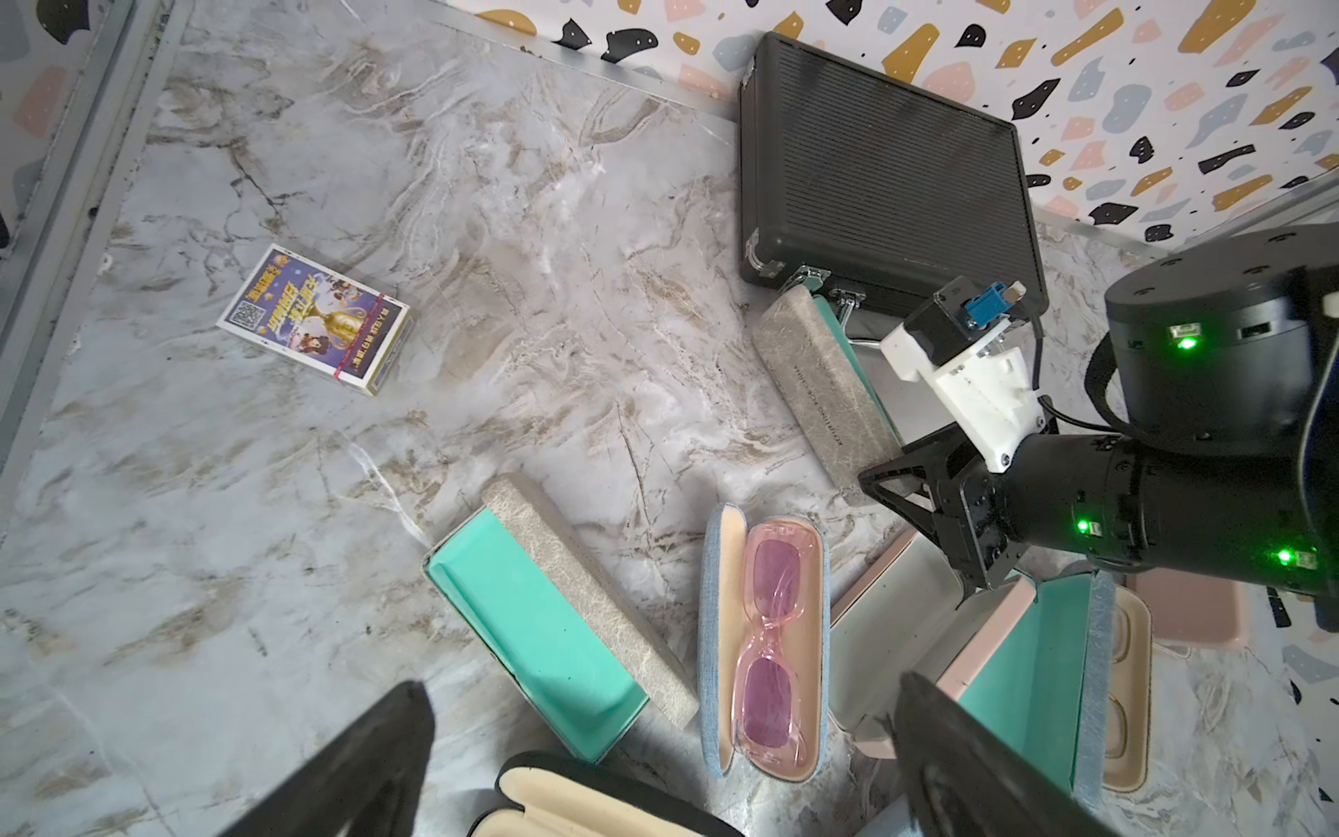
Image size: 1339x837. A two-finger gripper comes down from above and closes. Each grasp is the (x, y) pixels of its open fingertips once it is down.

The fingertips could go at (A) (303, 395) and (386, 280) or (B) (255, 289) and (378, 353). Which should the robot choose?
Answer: A

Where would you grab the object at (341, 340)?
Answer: [[292, 382], [360, 275]]

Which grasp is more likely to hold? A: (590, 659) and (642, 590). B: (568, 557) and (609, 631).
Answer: A

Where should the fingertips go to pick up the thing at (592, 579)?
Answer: [[558, 626], [617, 564]]

